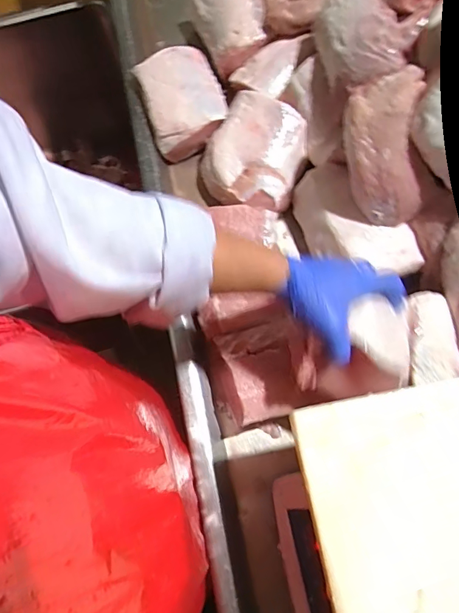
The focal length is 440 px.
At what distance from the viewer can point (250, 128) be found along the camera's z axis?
0.636 m

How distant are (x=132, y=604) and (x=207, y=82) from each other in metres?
0.675

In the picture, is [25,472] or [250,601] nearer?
[25,472]

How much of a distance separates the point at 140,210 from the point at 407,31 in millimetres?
497

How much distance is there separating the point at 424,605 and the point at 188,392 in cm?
31.8

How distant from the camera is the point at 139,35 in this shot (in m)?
0.820

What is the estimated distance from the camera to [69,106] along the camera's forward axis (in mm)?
1322

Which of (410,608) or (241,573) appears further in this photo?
(241,573)

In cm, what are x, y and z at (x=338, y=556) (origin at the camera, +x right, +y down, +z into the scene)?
(8.9, 20.2, 35.9)

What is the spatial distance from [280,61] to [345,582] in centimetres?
69.1

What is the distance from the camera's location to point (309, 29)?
26.53 inches

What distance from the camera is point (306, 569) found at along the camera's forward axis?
46.0cm

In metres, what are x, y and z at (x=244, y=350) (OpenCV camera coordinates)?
(0.019, 0.054, 0.540)

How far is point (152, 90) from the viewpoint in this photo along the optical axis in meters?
0.677

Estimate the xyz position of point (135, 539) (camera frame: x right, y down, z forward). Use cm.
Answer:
(-5.7, 14.1, 26.9)

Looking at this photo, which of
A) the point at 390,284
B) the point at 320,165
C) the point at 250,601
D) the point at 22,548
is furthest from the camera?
the point at 320,165

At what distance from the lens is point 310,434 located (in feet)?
1.269

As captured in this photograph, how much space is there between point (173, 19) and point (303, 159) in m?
0.411

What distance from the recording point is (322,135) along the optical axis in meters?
0.632

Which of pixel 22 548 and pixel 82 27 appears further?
pixel 82 27

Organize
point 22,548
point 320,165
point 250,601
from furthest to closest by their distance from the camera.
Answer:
point 320,165, point 250,601, point 22,548

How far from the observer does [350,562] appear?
358 mm

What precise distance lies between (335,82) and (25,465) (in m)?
0.602
